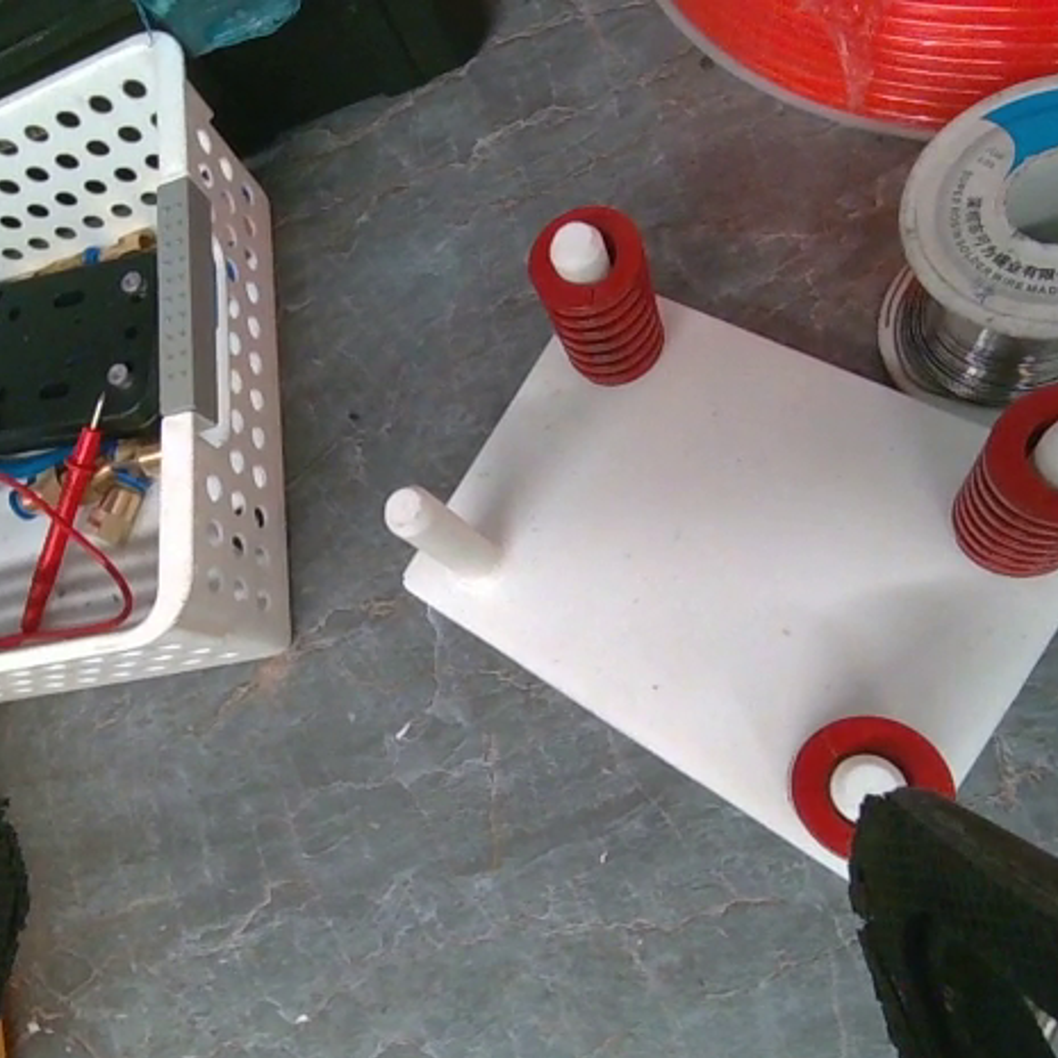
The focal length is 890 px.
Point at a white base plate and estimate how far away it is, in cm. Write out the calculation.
Pixel: (736, 569)
Opposite edges: (519, 395), (1003, 711)
Span in the image = sqrt((1003 - 519)^2 + (711 - 395)^2) = 578 px
Actual span: about 15.6 cm
Distance = focal length * actual span / span in the image = 890 * 15.6 / 578 = 24.0 cm
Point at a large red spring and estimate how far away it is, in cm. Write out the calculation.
Pixel: (604, 317)
Opposite edges: (553, 320), (648, 272)
Span in the image = sqrt((648 - 553)^2 + (320 - 272)^2) = 106 px
Actual span: about 2.7 cm
Distance = focal length * actual span / span in the image = 890 * 2.7 / 106 = 22.7 cm
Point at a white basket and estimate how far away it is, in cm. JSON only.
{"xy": [53, 171], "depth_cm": 33.6}
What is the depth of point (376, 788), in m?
0.29
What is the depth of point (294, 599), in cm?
31.4
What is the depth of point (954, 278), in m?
0.20
